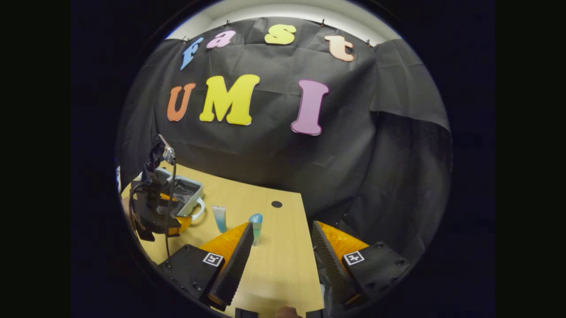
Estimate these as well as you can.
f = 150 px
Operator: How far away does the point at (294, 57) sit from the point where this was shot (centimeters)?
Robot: 58.4 centimeters
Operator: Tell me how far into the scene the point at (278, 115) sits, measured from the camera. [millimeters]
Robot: 673 millimeters
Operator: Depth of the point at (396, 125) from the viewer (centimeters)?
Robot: 57.7 centimeters
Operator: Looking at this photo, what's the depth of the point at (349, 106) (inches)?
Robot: 26.5 inches
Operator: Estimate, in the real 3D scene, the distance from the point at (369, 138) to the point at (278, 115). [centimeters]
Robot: 54.8 centimeters
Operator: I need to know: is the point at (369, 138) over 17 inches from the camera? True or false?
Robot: True
